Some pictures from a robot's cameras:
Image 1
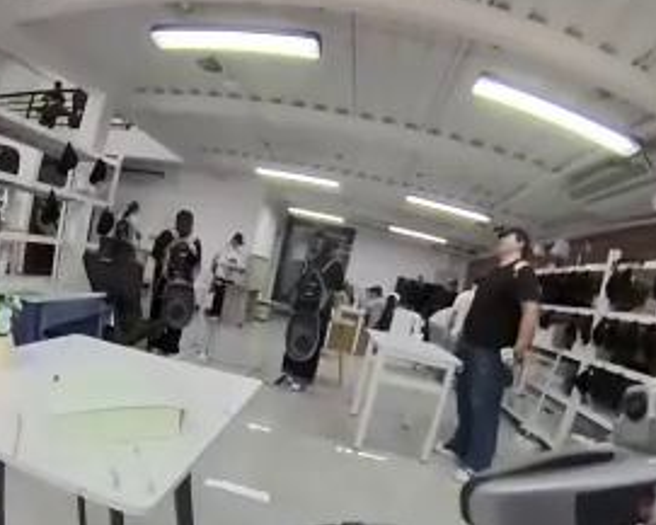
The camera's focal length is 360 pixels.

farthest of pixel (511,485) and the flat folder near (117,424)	flat folder near (117,424)
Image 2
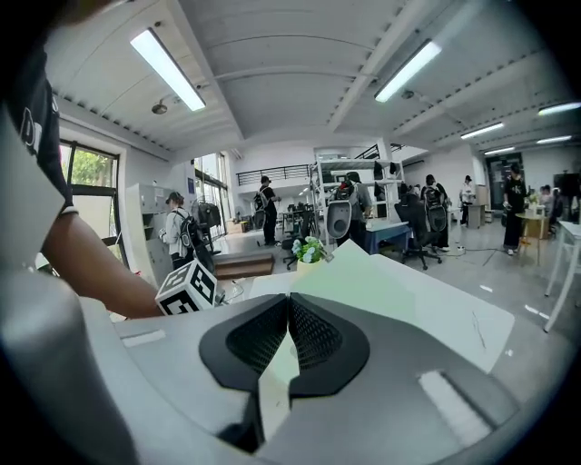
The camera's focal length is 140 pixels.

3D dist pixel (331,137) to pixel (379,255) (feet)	10
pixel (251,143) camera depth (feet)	9
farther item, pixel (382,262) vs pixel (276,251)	pixel (276,251)
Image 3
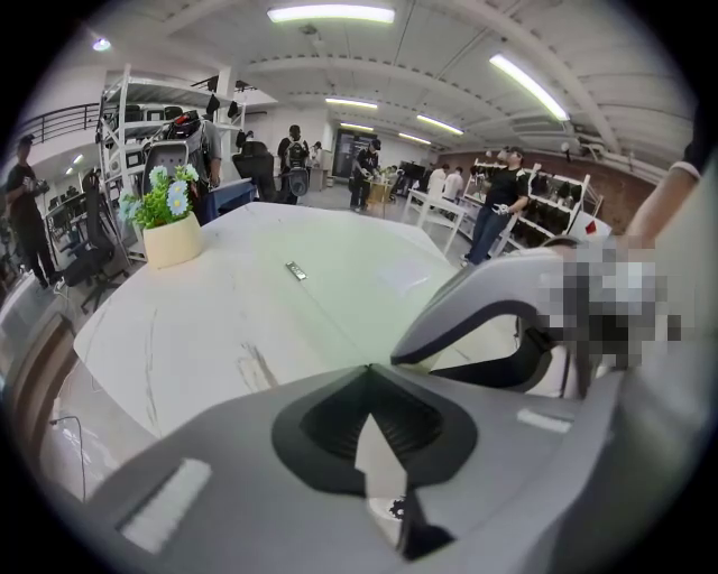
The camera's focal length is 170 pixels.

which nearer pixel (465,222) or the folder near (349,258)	folder near (349,258)
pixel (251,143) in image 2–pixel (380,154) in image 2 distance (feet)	10
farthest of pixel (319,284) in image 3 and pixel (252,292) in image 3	pixel (319,284) in image 3
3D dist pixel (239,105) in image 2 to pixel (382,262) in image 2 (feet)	9
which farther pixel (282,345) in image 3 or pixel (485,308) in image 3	pixel (282,345) in image 3
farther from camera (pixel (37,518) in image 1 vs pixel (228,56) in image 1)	pixel (228,56) in image 1
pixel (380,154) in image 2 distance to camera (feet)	10
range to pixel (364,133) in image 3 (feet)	15
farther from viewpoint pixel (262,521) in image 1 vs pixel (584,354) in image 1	pixel (584,354) in image 1
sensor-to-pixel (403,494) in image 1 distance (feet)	6
